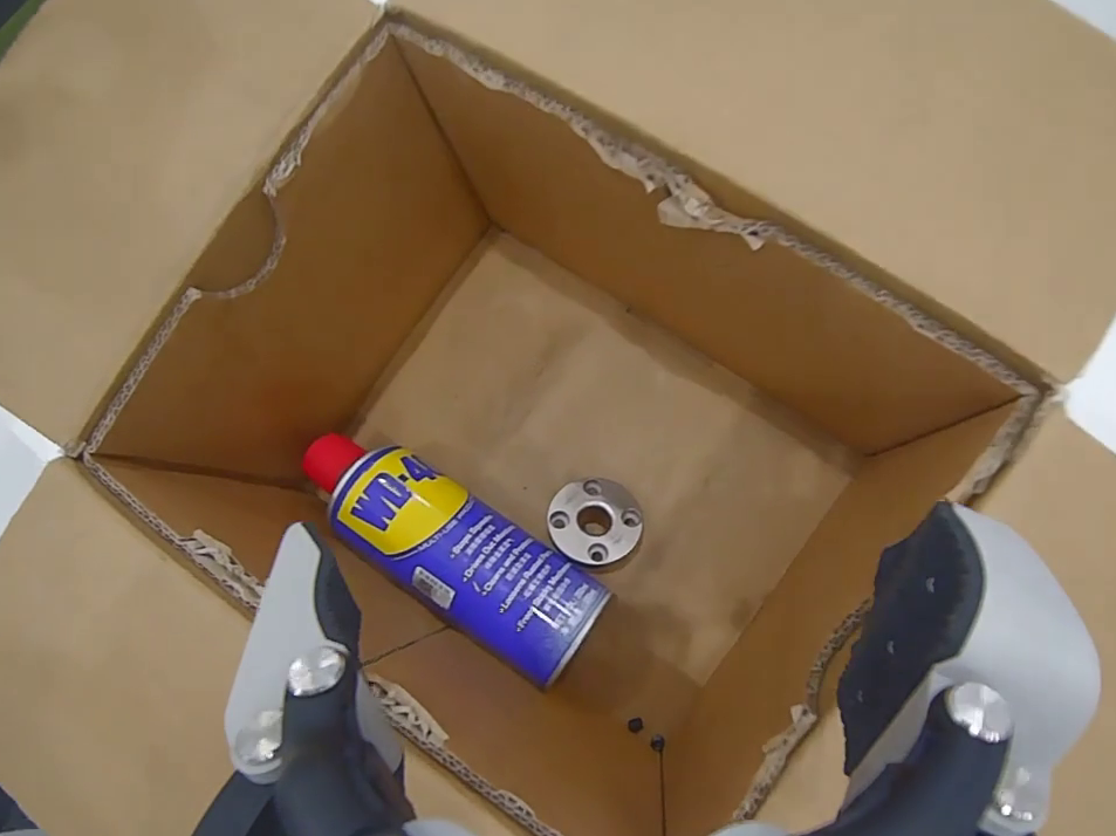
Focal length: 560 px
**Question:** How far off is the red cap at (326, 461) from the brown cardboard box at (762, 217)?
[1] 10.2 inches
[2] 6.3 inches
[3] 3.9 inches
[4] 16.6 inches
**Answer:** 1

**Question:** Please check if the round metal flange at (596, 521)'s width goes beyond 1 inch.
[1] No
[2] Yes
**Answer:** 2

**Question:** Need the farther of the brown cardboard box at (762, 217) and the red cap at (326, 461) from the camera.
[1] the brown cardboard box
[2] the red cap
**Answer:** 2

